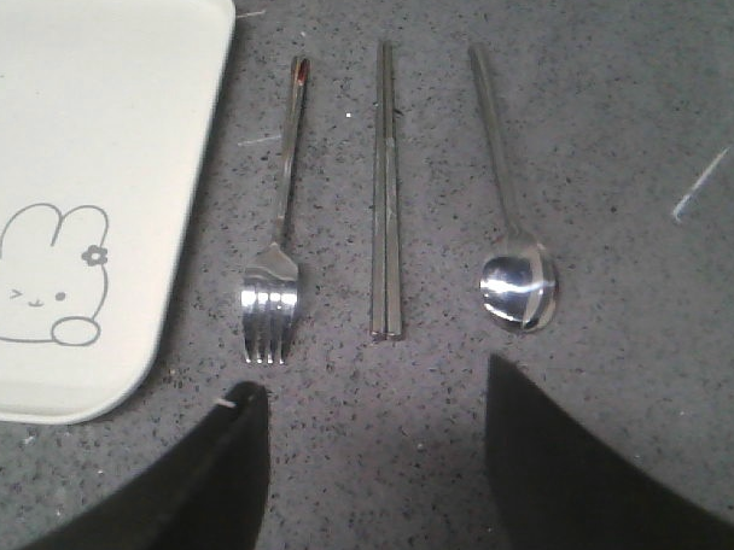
Input: Is the point at x=552, y=379 less than 17 cm out from the lens?
A. Yes
B. No
Output: B
Input: How far back from the lens is the point at x=454, y=18?
A. 16.7 cm
B. 80.5 cm
C. 36.6 cm
Output: C
Input: Checking: how far is the point at x=214, y=37 from my camera right now?
A. 34.4 cm
B. 69.6 cm
Output: A
Input: Could you estimate how far the point at x=170, y=152 is from the camera?
A. 18.0 cm
B. 30.7 cm
Output: B
